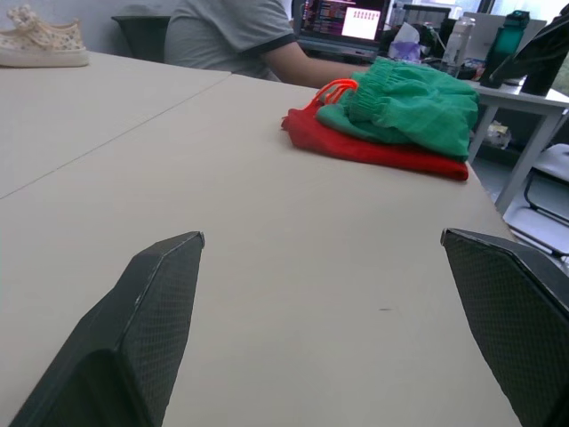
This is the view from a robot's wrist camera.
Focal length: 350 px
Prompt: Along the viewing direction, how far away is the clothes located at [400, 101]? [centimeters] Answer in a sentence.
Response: The z-distance from the camera to the clothes located at [400, 101] is 40.0 centimeters.

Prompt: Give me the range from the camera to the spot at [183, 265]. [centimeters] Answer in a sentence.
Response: The spot at [183, 265] lies at roughly 8.5 centimeters from the camera.

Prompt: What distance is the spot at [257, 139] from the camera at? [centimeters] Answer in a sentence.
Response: From the viewpoint of this photo, the spot at [257, 139] is 40.9 centimeters away.

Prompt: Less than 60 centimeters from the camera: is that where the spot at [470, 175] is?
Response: yes

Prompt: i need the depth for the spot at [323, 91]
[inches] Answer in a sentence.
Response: Seen from the camera, the spot at [323, 91] lies at a depth of 18.6 inches.

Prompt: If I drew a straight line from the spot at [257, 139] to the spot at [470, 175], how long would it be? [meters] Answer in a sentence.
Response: Taking depth into account, the spot at [257, 139] and the spot at [470, 175] are 0.249 meters apart.

